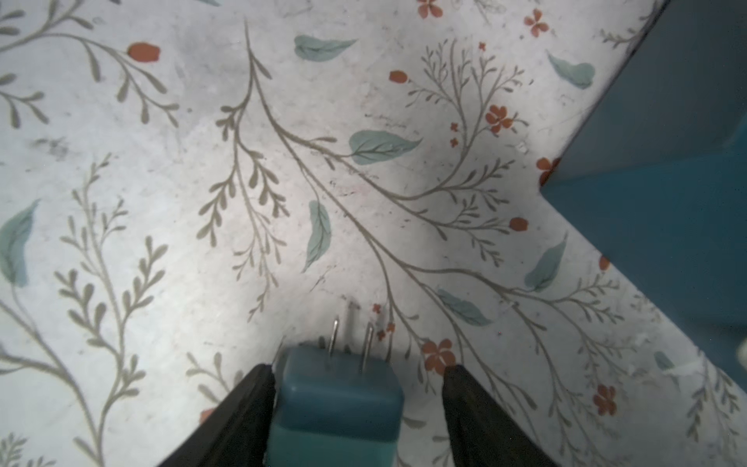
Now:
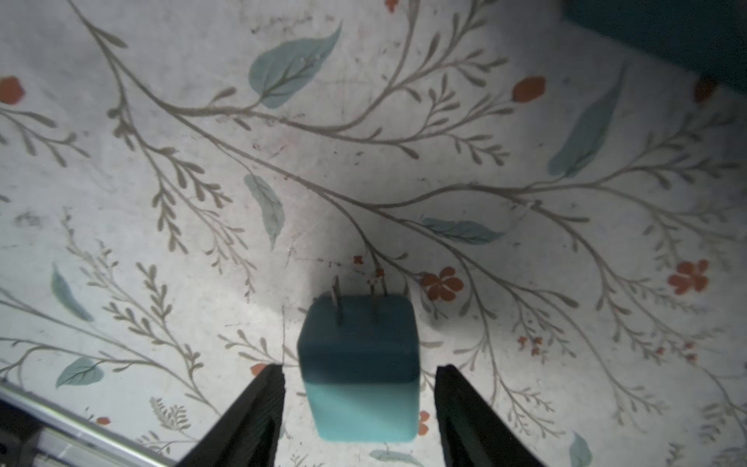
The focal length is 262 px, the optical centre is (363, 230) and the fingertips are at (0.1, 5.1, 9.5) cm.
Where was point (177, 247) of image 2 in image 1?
[207, 236]
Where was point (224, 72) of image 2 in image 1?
[334, 127]
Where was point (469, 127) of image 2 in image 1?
[482, 232]
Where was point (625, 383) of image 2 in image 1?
out of view
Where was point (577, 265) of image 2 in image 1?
[537, 367]
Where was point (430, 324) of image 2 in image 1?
[419, 398]
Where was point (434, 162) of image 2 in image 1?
[456, 247]
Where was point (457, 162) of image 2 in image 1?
[471, 253]
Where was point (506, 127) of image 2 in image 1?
[503, 242]
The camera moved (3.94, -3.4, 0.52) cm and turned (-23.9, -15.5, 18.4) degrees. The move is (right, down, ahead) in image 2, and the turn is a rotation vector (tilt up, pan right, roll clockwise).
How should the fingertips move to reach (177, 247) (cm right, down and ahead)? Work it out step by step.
Same point in image 1: (207, 236)
Lens distortion: small
Without the rotation = (207, 236) rotated by (23.9, 15.5, -18.4) degrees = (279, 165)
Disparity in x = 279 - 177 = 102 px
Pixels from centre = 279 - 363 = -84 px
Depth = (focal length × move right - pixels from centre × move ahead) / disparity = (262 × 3.94 - (-84) × 0.52) / 102 = (1032.28 - (-43.68)) / 102 = 1075.96 / 102 = 10.5 cm
Right of the camera = (x - centre x) × depth / focal length = (177 - 363) × 10.5 / 262 = -7.5 cm
Down from the camera = (y - centre y) × depth / focal length = (247 - 230) × 10.5 / 262 = 0.7 cm
From the fingertips = (right, down, depth) - fingertips = (-7.5, 0.7, 10.5) - (0.1, 5.1, 9.5) = (-7.6, -4.4, 1.0) cm
Between the fingers? no
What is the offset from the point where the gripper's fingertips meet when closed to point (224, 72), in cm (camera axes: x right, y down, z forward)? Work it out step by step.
Same point in image 1: (334, 127)
Lens distortion: small
Without the rotation = (334, 127) rotated by (23.9, 15.5, -18.4) degrees = (346, -22)
Disparity in x = 346 - 224 = 122 px
Pixels from centre = 346 - 363 = -17 px
Depth = (focal length × move right - pixels from centre × move ahead) / disparity = (262 × 3.94 - (-17) × 0.52) / 122 = (1032.28 - (-8.84)) / 122 = 1041.12 / 122 = 8.5 cm
Right of the camera ≈ -4.5 cm
Down from the camera ≈ -4.8 cm
From the fingertips = (right, down, depth) - fingertips = (-4.5, -4.8, 8.5) - (0.1, 5.1, 9.5) = (-4.6, -9.9, -1.0) cm
Between the fingers? no
